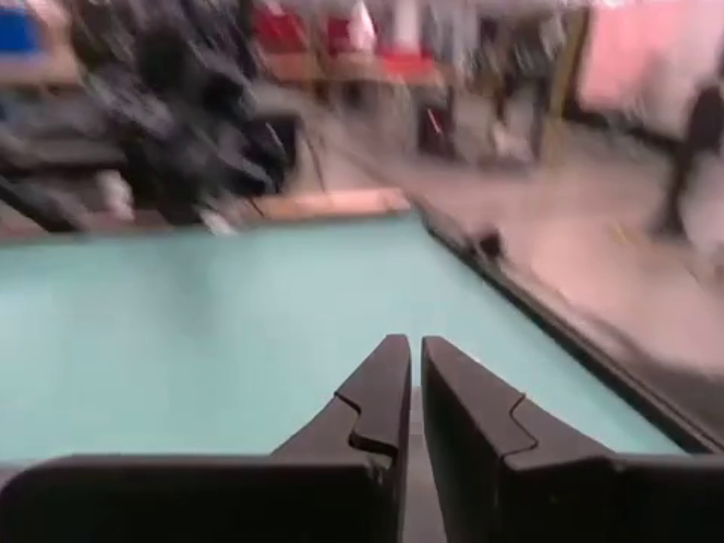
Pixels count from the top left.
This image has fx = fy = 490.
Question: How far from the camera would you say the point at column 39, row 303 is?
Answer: 555 mm

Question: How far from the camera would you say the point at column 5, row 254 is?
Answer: 666 mm

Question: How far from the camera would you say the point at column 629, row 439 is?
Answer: 391 mm

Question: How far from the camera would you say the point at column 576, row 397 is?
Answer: 442 mm

